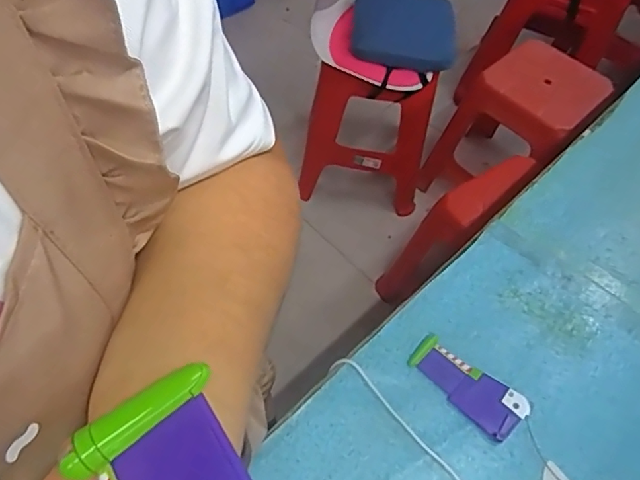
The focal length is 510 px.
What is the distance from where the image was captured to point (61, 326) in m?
0.178

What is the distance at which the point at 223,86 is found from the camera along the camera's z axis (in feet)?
0.778

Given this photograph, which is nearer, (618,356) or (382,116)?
(618,356)

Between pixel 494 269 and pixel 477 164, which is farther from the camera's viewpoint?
pixel 477 164

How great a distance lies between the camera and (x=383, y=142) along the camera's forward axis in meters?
1.757

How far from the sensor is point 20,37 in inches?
5.64

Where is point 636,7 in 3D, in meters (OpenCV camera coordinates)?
(1.279, -0.943, 2.101)

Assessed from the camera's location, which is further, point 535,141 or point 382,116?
point 382,116

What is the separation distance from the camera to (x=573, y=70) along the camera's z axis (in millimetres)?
1313

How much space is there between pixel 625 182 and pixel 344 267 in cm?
84.9

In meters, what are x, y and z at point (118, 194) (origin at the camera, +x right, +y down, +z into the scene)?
(-0.078, -0.018, 0.195)

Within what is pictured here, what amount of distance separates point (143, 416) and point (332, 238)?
4.483 feet

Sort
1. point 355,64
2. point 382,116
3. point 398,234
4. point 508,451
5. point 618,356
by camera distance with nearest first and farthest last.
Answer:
point 508,451
point 618,356
point 355,64
point 398,234
point 382,116

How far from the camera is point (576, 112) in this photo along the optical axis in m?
1.224

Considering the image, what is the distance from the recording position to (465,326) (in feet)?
1.948

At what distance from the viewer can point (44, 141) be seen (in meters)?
0.161

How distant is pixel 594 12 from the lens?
145.4cm

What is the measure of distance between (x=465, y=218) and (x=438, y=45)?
44.1cm

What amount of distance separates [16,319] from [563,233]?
64.8 centimetres

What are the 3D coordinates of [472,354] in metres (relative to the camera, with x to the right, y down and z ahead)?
(0.167, 0.125, 0.576)

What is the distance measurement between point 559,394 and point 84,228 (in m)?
0.529

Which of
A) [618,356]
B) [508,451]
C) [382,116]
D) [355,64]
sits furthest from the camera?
[382,116]

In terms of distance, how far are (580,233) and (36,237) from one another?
0.655 m
